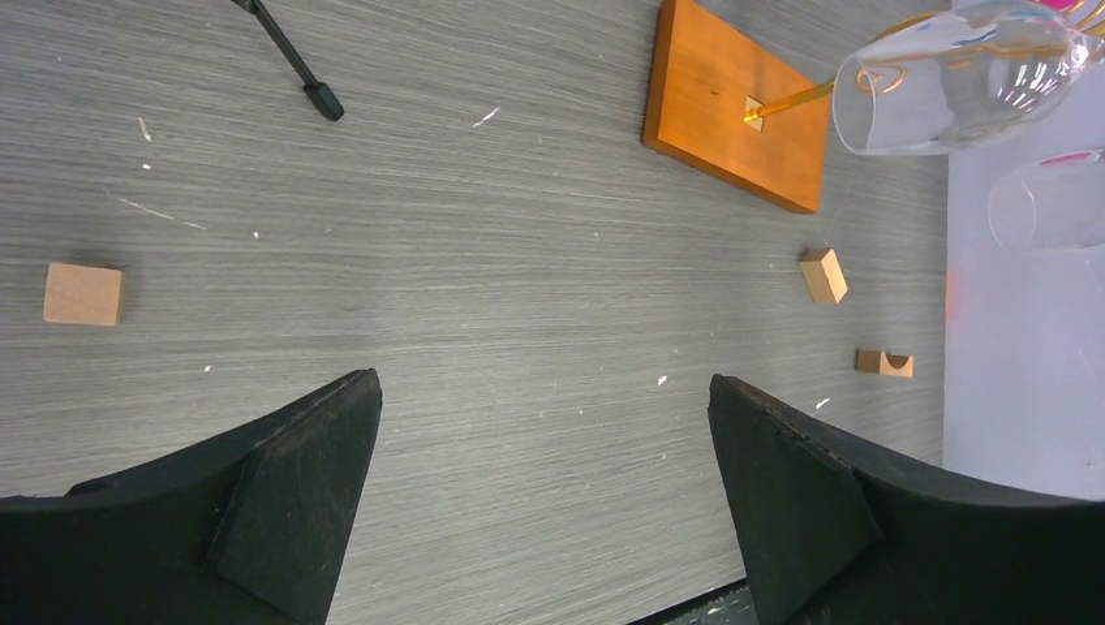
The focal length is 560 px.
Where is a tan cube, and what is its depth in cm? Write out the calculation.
Pixel: (82, 287)
Opposite edges: (81, 323), (85, 267)
Apparent span = sqrt((85 - 81)^2 + (323 - 267)^2) = 56 px
Real span: about 2.4 cm
Depth = focal length * real span / apparent span = 560 * 2.4 / 56 = 24.0 cm
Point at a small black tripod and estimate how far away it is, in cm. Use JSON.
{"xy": [315, 90], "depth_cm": 29.5}
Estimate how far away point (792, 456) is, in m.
0.097
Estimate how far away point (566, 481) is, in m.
0.405
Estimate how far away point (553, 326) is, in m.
0.397
